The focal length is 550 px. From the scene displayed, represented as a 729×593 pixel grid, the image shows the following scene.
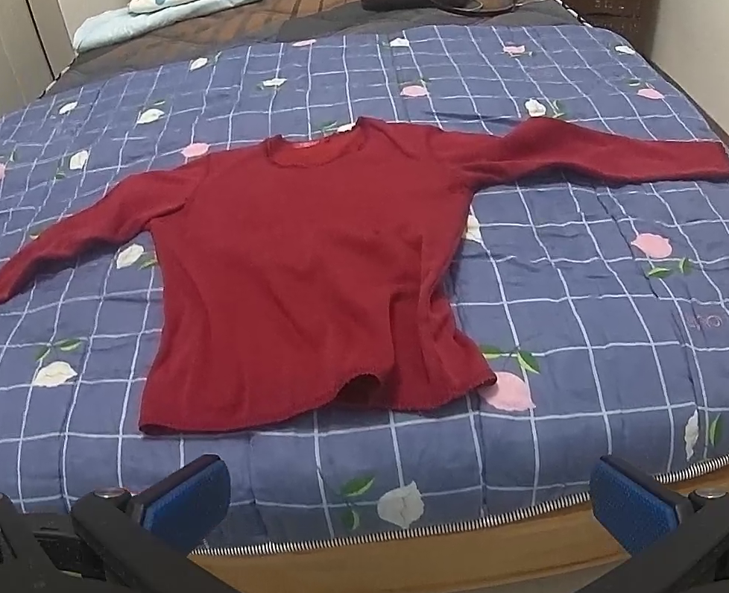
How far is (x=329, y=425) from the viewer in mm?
495

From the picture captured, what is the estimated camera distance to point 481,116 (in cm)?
84.0

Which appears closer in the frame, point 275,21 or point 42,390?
point 42,390

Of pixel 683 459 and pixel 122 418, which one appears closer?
pixel 683 459

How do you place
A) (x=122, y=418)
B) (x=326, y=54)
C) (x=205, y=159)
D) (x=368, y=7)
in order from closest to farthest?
(x=122, y=418) → (x=205, y=159) → (x=326, y=54) → (x=368, y=7)

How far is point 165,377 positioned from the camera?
0.54 m

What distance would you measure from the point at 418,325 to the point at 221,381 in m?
0.20

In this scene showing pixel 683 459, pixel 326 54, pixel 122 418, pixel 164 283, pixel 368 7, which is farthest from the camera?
pixel 368 7

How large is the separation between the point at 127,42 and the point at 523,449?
1640 millimetres

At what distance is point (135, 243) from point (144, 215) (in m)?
0.05

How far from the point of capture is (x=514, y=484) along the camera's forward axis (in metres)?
0.47

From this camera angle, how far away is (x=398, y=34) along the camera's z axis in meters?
1.12

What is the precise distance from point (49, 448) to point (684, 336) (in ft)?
2.24

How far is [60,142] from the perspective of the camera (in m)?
0.97

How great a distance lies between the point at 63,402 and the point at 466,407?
43.3 centimetres

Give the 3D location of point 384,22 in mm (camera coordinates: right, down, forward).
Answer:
(40, -685, 1275)

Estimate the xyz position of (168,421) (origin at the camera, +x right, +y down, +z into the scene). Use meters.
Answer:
(-0.191, 0.119, 0.507)

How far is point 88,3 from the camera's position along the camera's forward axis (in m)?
2.08

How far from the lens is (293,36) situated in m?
1.28

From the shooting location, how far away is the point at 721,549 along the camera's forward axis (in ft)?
0.21

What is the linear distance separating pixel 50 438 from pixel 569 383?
1.763ft

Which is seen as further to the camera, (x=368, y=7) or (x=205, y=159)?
(x=368, y=7)

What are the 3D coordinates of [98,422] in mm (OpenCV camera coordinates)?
(-282, 127, 526)
